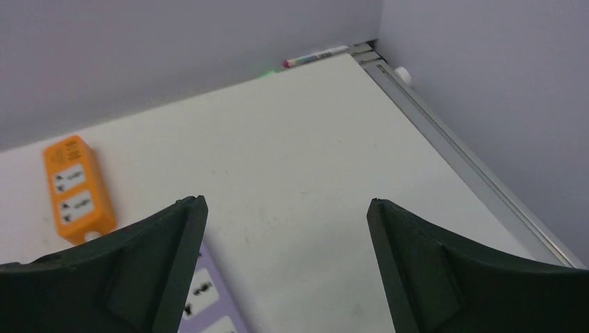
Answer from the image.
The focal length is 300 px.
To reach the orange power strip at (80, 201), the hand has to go left.
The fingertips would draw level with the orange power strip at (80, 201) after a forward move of 0.107 meters.
